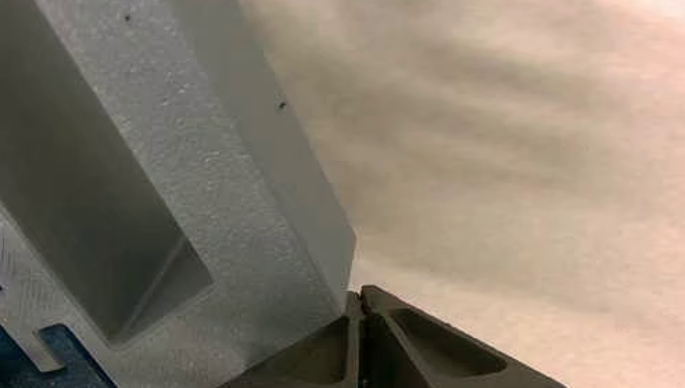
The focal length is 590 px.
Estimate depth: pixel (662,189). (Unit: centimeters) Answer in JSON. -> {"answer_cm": 16.4}
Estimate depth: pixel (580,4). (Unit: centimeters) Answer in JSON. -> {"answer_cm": 14.5}
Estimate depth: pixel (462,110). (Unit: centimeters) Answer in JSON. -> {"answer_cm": 16.0}
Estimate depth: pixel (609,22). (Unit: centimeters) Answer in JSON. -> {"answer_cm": 14.6}
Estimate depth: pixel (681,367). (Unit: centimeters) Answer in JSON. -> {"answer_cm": 19.2}
